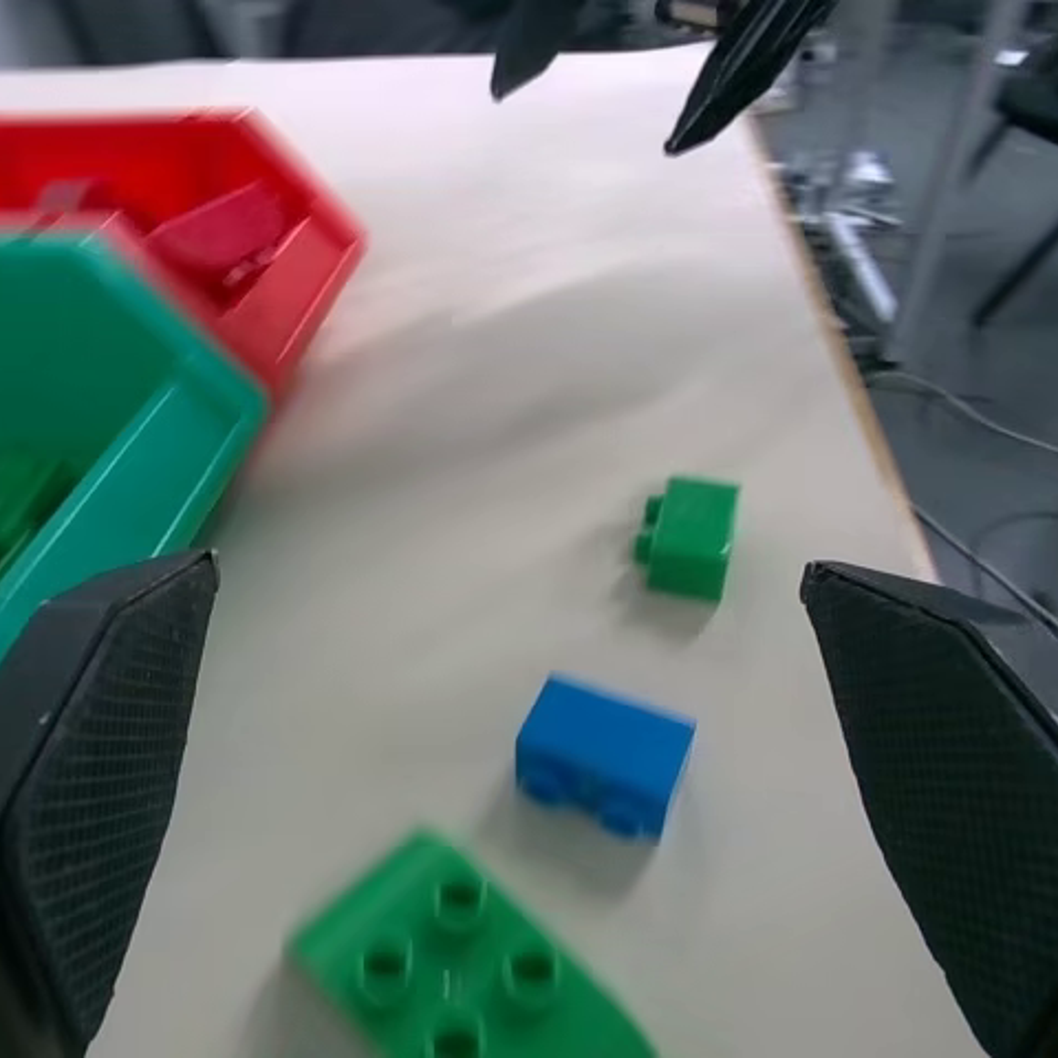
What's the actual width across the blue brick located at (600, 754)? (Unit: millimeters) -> 32 millimeters
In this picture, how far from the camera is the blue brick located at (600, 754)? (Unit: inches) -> The camera is 6.9 inches from the blue brick located at (600, 754).
